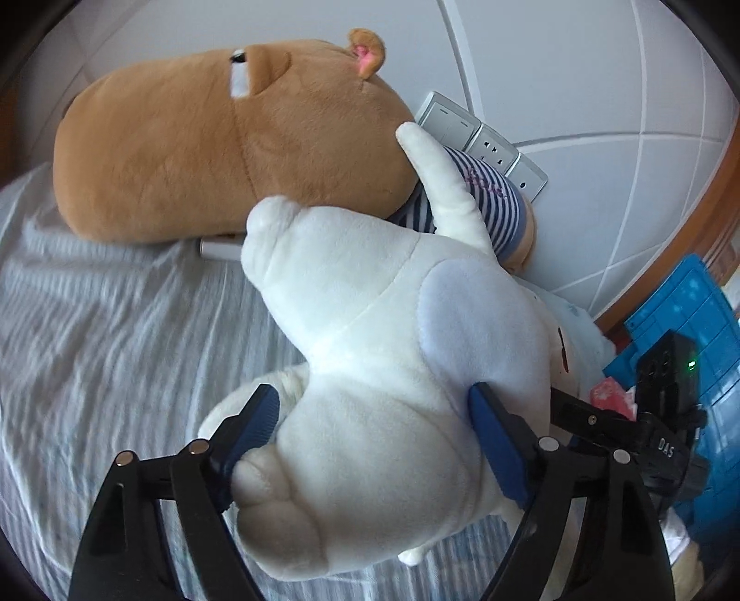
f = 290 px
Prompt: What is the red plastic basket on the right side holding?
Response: The plastic basket there is blue, not red.

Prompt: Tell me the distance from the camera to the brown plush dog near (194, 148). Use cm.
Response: 10.6 centimeters.

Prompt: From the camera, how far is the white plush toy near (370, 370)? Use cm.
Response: 9.4 centimeters.

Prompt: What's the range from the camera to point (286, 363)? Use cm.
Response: 16.6 centimeters.

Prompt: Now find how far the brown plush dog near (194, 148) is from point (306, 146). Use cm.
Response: 5.9 centimeters.

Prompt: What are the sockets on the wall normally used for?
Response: Plugging in electrical devices.

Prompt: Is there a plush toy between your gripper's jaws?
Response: Yes, there is.

